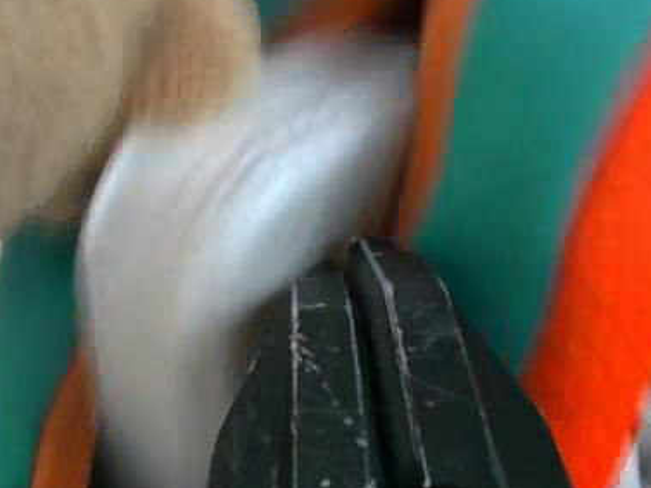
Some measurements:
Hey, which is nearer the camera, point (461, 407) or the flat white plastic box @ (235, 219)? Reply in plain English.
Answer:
Closer: point (461, 407)
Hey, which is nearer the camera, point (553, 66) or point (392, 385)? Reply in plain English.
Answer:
Closer: point (392, 385)
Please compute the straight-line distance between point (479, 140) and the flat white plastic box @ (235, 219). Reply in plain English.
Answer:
Close to 0.033 m.
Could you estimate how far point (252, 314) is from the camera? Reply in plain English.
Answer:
Maybe 0.089 m.
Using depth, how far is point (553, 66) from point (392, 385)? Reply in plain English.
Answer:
About 0.048 m.
